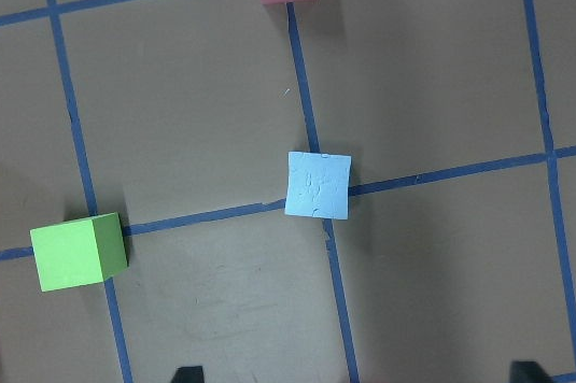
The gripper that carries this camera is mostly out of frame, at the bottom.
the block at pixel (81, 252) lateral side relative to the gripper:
left
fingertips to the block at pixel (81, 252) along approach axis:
0.307 metres
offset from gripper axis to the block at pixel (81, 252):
0.235 metres left, 0.031 metres down
